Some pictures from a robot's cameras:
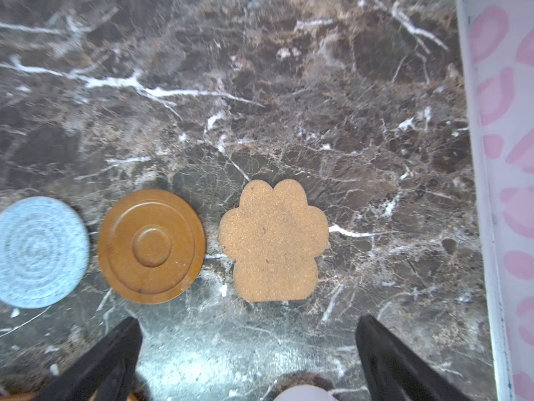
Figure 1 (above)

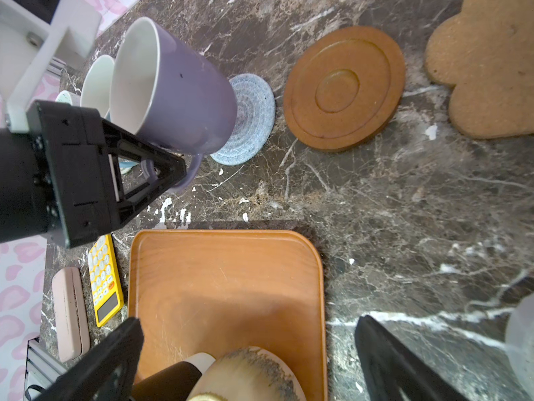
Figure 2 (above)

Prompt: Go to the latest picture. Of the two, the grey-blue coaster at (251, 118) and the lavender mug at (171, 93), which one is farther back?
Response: The grey-blue coaster.

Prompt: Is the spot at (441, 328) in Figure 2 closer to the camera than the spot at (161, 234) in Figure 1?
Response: Yes.

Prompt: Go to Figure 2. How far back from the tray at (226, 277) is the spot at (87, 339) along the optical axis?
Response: 13.5 centimeters.

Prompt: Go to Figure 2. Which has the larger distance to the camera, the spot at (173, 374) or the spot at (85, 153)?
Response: The spot at (173, 374).

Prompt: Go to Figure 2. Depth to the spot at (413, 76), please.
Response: 20.4 centimeters.

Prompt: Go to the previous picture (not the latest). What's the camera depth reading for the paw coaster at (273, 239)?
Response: 24.1 centimeters.

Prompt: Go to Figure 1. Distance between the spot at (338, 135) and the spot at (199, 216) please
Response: 17.6 centimeters.

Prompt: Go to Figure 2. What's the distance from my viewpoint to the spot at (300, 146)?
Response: 24.5 centimeters.

